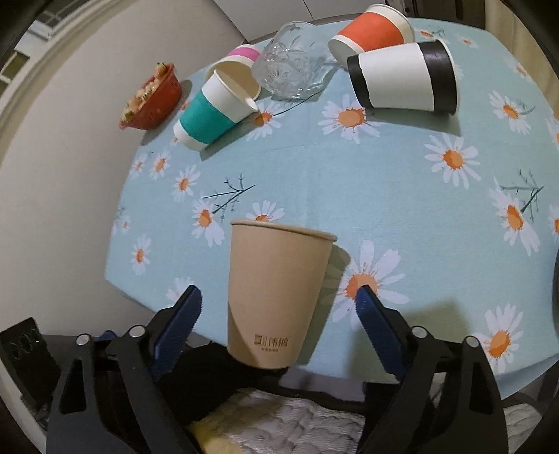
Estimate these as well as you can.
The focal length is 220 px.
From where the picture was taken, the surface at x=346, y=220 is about 15.9 cm away.
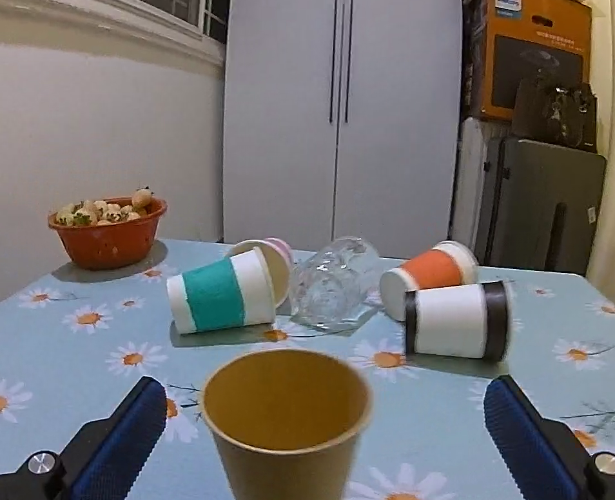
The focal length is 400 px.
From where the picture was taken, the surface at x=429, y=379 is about 29.8 cm away.
